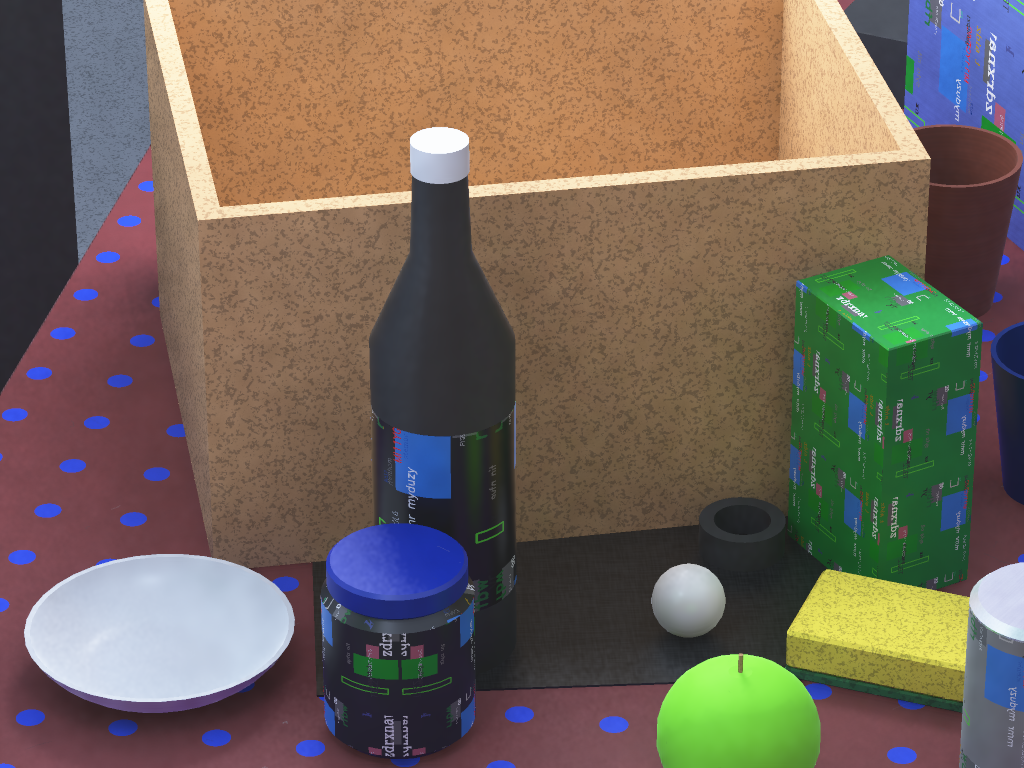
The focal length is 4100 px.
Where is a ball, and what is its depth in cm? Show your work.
Pixel: (688, 600)
Endpoints: (688, 564), (688, 637)
Size in the image = 637 − 564 = 73 px
Actual size ≈ 3.9 cm
Distance = focal length × actual size / size in the image = 4100 × 3.9 / 73 = 219.0 cm
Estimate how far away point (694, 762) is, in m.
2.041
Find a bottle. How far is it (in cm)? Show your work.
Pixel: (448, 393)
Endpoints: (370, 402), (515, 399)
Size in the image = √((515 − 370)² + (402 − 399)²) = 145 px
Actual size ≈ 7.5 cm
Distance = focal length × actual size / size in the image = 4100 × 7.5 / 145 = 212.1 cm
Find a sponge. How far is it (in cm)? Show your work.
Pixel: (882, 639)
Endpoints: (794, 620), (965, 654)
Size in the image = √((965 − 794)² + (654 − 620)²) = 174 px
Actual size ≈ 9.3 cm
Distance = focal length × actual size / size in the image = 4100 × 9.3 / 174 = 219.1 cm
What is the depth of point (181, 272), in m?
2.320
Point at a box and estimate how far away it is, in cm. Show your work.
Pixel: (883, 425)
Endpoints: (878, 578), (891, 257)
Size in the image = √((891 − 878)² + (578 − 257)²) = 321 px
Actual size ≈ 17.6 cm
Distance = focal length × actual size / size in the image = 4100 × 17.6 / 321 = 224.8 cm
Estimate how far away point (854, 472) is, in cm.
222.4
